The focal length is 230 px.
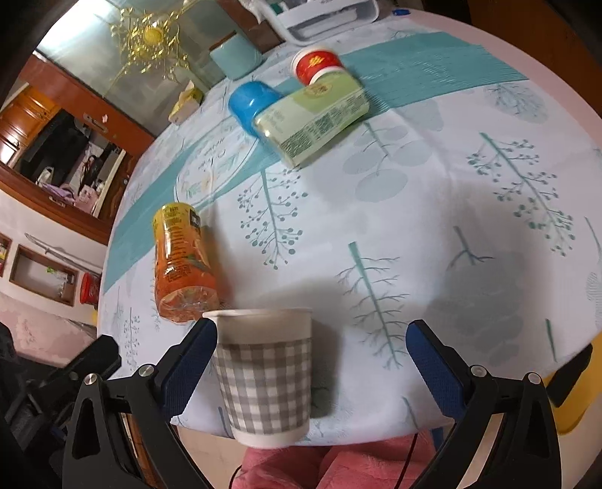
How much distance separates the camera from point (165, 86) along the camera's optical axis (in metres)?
0.55

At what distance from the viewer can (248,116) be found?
25.0 centimetres

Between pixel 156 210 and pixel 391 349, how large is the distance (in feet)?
1.55

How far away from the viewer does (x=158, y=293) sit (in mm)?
178

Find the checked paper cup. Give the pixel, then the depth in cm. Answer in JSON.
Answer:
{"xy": [265, 375], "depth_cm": 11.6}

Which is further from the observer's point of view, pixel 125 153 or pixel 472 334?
pixel 125 153

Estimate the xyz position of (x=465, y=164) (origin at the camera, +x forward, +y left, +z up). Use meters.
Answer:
(0.158, -0.138, 0.083)

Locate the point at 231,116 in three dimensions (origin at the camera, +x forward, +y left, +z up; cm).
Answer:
(38.3, 15.8, 28.5)

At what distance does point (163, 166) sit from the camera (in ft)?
1.56

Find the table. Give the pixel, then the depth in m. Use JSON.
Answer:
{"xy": [470, 195], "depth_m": 0.150}

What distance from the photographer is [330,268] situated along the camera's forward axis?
185 mm

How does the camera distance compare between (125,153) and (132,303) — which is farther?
(125,153)

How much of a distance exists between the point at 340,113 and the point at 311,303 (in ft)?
0.60

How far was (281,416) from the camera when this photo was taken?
0.12 m

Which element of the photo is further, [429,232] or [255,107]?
[255,107]

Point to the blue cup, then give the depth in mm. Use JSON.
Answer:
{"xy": [252, 100], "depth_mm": 243}

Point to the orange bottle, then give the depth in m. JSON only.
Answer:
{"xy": [181, 263], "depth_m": 0.191}

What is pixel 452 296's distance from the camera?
0.14 m

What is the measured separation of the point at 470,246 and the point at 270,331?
0.490 feet

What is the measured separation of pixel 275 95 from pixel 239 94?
7.2cm

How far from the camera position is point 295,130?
188 mm
